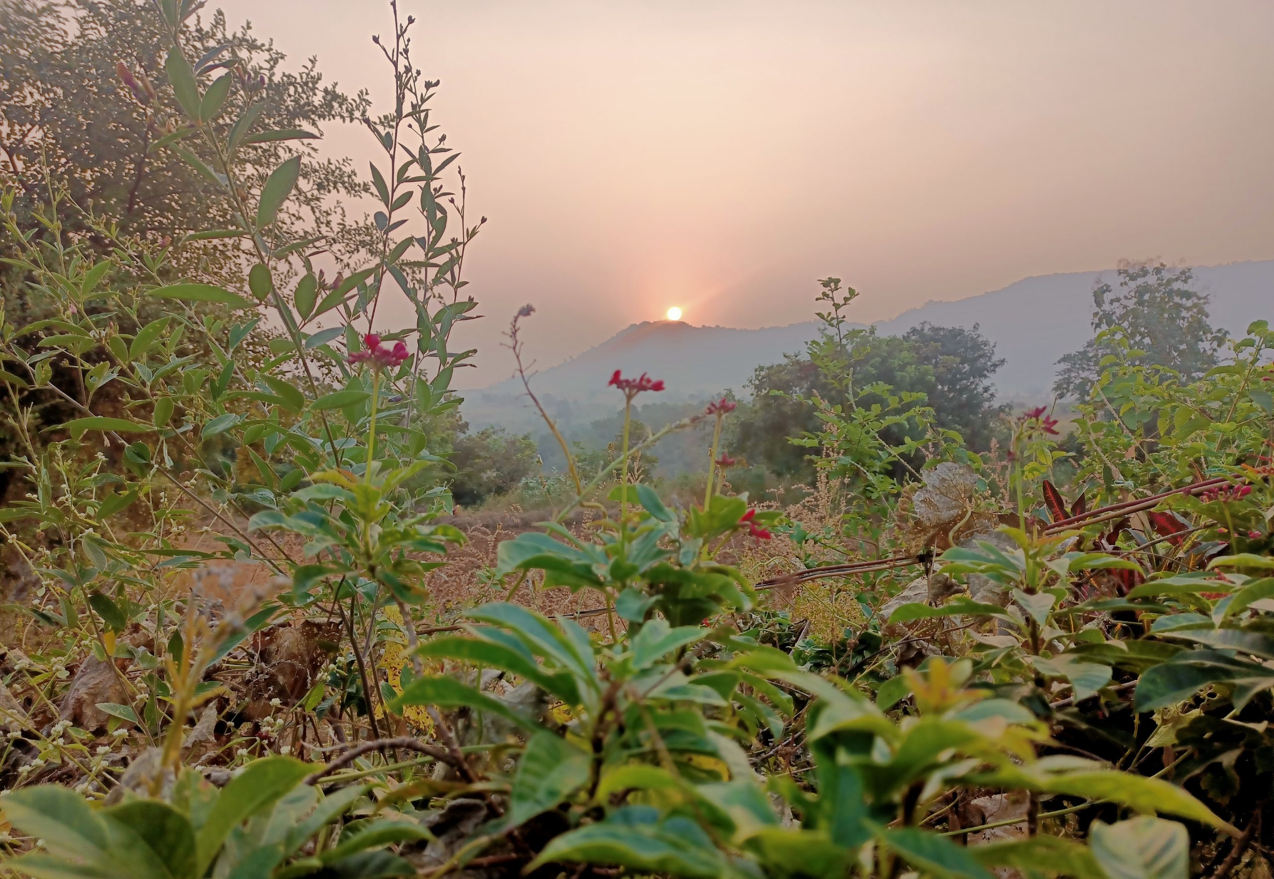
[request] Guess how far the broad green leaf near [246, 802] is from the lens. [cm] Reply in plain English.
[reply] The camera sees the broad green leaf near [246, 802] at a depth of 36.0 centimetres.
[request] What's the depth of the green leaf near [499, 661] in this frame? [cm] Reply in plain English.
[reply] The camera is separated from the green leaf near [499, 661] by 39.9 centimetres.
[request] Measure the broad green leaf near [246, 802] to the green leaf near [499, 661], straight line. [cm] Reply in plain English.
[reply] The straight-line distance between the broad green leaf near [246, 802] and the green leaf near [499, 661] is 13.8 centimetres.
